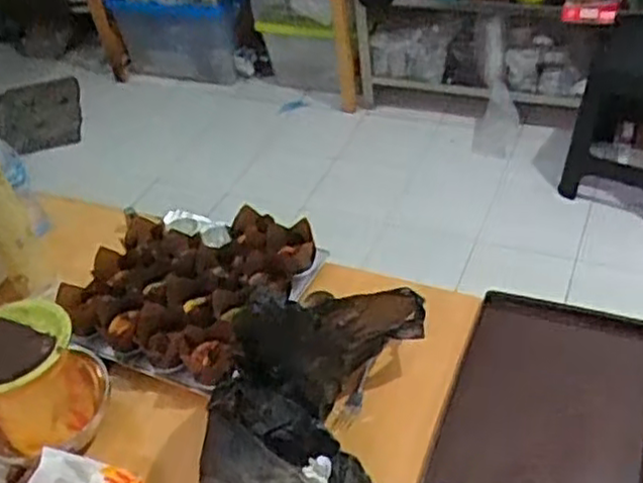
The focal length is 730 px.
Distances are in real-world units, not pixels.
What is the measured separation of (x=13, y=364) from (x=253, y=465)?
0.297 m

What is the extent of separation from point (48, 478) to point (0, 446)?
176mm

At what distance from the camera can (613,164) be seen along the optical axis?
8.014ft

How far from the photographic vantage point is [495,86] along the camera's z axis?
2.468 m

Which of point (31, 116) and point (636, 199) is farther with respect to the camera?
point (31, 116)

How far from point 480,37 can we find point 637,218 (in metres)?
0.814

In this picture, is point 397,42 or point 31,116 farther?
point 31,116

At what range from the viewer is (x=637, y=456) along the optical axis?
957 mm

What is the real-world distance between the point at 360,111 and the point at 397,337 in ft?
5.732

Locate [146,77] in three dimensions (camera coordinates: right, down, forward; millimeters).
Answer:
(-636, -598, 2688)

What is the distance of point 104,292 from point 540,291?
1.755 meters

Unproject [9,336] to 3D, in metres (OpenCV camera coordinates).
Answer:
(-0.367, 0.113, 0.869)

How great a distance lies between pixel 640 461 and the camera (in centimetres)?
94.8

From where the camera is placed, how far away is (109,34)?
8.745 feet

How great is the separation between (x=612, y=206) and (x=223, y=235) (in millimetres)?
1680

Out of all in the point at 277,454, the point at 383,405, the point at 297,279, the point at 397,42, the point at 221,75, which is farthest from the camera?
the point at 221,75

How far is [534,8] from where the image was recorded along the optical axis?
8.615 ft

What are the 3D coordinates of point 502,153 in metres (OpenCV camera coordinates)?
(0.709, -0.346, 2.852)

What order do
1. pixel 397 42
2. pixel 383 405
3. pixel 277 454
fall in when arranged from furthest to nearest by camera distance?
pixel 397 42
pixel 383 405
pixel 277 454

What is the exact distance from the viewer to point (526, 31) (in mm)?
2602

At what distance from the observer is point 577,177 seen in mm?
2453

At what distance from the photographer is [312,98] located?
264.0 centimetres

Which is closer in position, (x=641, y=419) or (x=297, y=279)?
(x=641, y=419)
